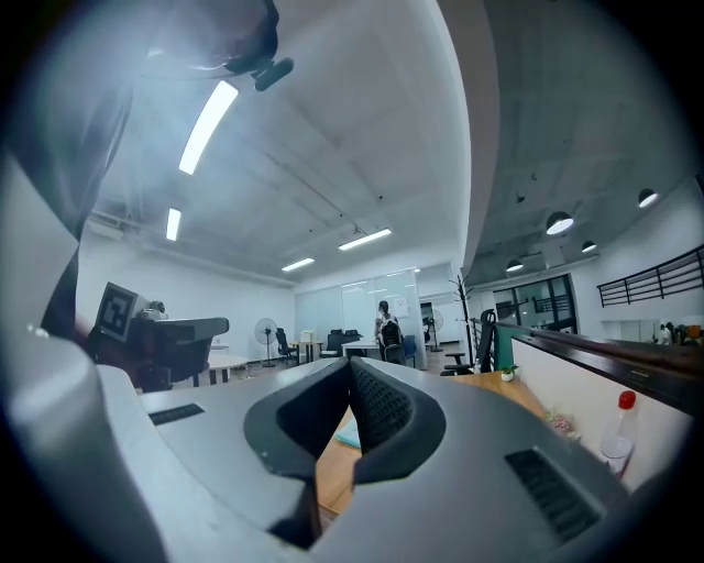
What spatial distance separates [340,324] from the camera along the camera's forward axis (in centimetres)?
504.2

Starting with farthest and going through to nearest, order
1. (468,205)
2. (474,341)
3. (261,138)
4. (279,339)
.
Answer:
1. (279,339)
2. (474,341)
3. (261,138)
4. (468,205)

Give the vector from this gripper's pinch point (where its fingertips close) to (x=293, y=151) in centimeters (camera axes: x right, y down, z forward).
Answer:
(-101.1, -226.9, 227.9)

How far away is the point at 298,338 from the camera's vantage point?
5.945 metres

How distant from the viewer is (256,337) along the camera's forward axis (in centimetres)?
481.6

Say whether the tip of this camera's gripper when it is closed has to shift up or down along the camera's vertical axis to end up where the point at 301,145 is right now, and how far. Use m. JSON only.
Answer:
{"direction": "up", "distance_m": 2.323}

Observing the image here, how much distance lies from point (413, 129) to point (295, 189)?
255.7 centimetres

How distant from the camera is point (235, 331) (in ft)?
14.773

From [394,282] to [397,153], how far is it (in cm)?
303.1

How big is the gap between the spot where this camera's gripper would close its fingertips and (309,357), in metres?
5.472

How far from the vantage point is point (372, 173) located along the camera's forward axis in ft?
9.800

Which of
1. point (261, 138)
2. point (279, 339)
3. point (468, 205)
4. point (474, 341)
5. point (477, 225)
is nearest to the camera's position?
point (468, 205)

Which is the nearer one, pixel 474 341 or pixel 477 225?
pixel 477 225

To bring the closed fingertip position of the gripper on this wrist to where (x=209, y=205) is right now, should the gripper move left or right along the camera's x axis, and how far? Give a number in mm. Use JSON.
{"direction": "left", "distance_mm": 3448}

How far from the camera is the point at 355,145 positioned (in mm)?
2416

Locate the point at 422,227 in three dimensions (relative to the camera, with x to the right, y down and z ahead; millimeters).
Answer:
(2024, -1462, 4399)

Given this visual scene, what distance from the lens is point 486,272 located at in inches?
199.16

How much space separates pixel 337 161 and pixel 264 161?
1350 millimetres

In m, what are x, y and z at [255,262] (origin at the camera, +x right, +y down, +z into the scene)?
(-3.470, -0.585, 5.509)

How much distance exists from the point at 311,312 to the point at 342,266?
6.586 ft

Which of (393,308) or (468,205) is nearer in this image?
(468,205)

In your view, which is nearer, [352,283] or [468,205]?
[468,205]

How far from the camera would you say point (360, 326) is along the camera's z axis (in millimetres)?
4644

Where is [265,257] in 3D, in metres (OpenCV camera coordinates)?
(-3.244, -0.776, 5.830)

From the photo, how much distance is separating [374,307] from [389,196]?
9.482 feet

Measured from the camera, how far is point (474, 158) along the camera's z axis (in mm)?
880

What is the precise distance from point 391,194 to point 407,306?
2.732 m
